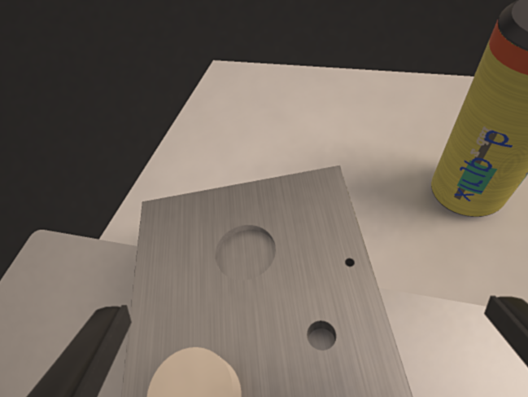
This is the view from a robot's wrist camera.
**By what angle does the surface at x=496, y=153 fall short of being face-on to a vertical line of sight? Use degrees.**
90

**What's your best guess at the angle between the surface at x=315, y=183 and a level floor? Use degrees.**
0

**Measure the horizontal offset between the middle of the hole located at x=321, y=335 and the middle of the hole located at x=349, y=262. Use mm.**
40

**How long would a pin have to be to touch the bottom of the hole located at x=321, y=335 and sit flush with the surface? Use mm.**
14

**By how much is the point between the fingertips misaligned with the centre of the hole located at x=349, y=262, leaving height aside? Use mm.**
53

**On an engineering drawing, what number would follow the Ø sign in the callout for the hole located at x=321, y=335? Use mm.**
14

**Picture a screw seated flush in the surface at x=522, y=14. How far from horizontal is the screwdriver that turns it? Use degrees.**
90

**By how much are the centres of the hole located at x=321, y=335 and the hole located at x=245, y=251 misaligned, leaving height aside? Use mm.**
60

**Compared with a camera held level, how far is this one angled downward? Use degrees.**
53

